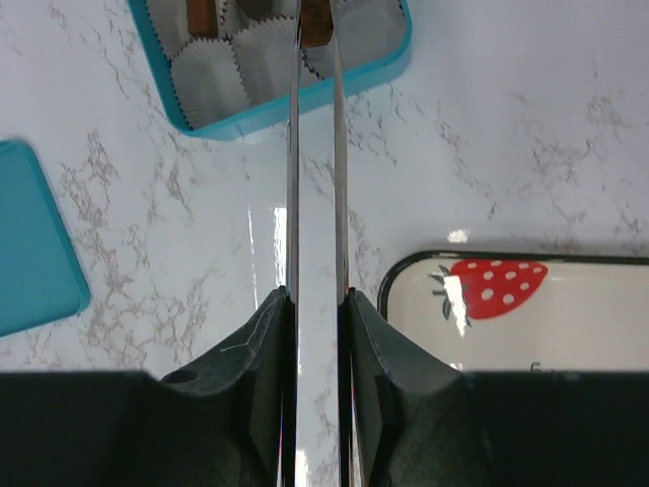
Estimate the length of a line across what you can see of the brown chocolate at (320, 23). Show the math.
Physical span: about 1.4 cm
Edges: (301, 23), (332, 23)
Apparent span = 332 - 301 = 31 px
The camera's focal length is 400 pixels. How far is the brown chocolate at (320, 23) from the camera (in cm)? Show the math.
Depth = focal length * physical span / apparent span = 400 * 1.4 / 31 = 18.1 cm
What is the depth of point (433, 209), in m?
0.320
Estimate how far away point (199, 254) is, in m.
0.373
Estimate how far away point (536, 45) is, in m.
0.283
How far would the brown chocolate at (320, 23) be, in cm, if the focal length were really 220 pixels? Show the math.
Depth = focal length * physical span / apparent span = 220 * 1.4 / 31 = 9.9 cm
